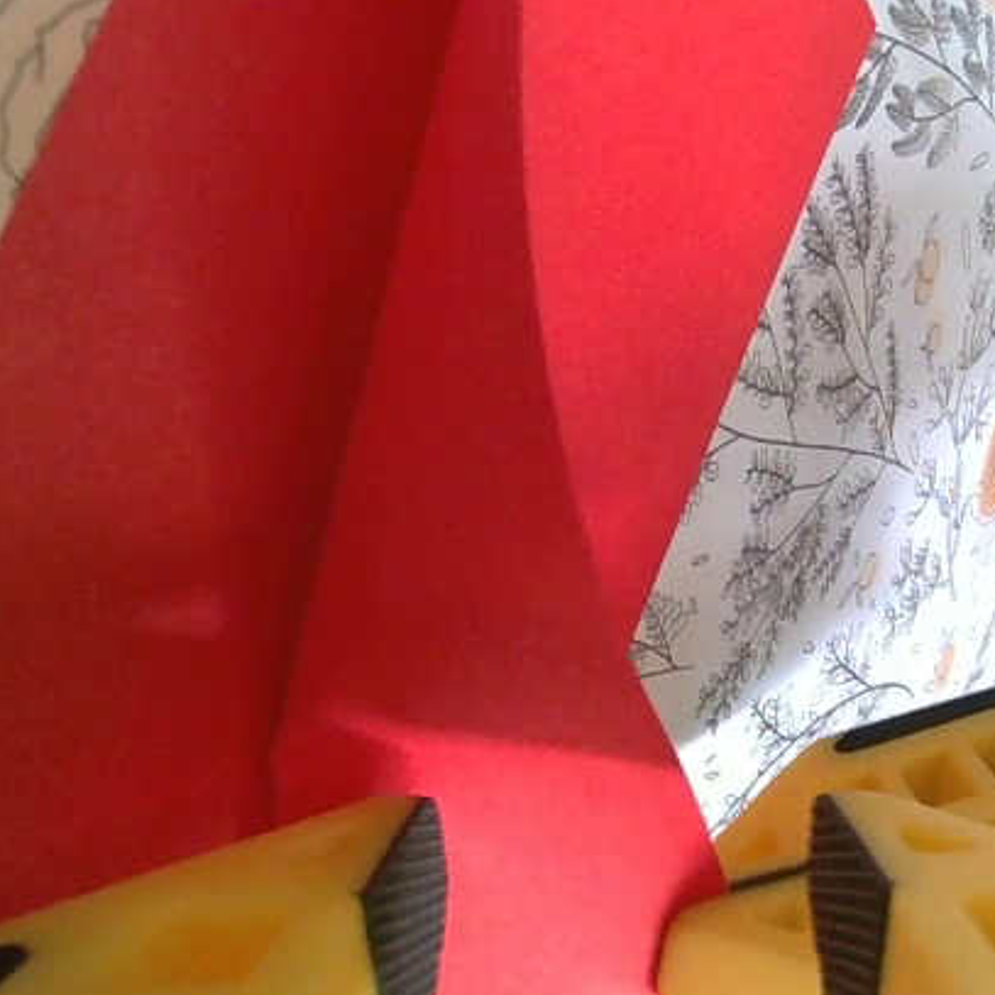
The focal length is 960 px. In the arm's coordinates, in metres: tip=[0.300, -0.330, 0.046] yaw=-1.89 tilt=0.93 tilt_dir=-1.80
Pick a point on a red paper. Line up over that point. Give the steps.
Red paper: pixel (67, 624)
Where the gripper would land: (531, 784)
Error right in the picture ≈ -0.034 m
Error up in the picture ≈ 0.030 m
Picture right, in the arm's axes = (cos(yaw), sin(yaw)) = (cos(-1.89), sin(-1.89)) = (-0.314, -0.949)
Picture up, in the arm's axes = (-sin(yaw), cos(yaw)) = (0.949, -0.314)
Move = error right * picture right + error up * picture up = -0.034 * (-0.314, -0.949) + 0.030 * (0.949, -0.314) = (0.039, 0.023) m
Target = tip + move = (0.300, -0.330) + (0.039, 0.023) = (0.339, -0.307) m
Length of the move = sqrt(0.039^2 + 0.023^2) = 0.045 m
Lined up before moving (within 0.02 m)? 0.045 >= 0.02, so no
